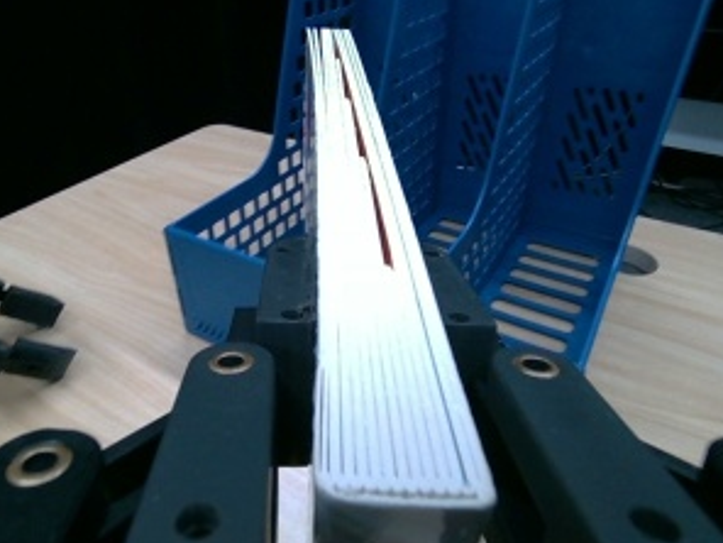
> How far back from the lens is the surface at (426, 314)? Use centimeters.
The camera is 7.8 cm from the surface at (426, 314).
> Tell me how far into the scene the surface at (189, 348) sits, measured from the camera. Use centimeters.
Approximately 36.5 cm.
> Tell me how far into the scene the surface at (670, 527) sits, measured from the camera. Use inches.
Close to 2.1 in.
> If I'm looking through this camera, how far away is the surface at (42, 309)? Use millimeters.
Depth: 359 mm.
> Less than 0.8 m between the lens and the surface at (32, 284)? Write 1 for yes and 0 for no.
1
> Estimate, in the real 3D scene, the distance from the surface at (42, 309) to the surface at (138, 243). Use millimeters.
Roughly 129 mm in a straight line.
